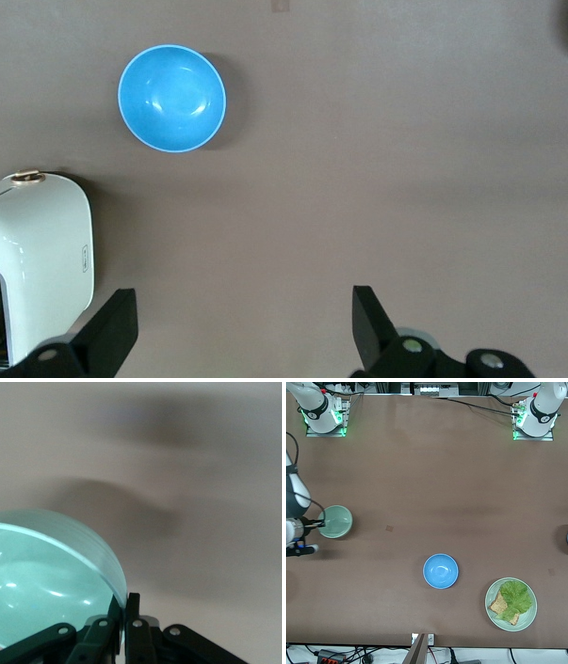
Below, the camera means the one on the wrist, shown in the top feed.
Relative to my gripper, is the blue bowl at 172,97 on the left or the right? Easy: left.
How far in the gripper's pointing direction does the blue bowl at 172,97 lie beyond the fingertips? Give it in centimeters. 34.1cm from the fingertips.
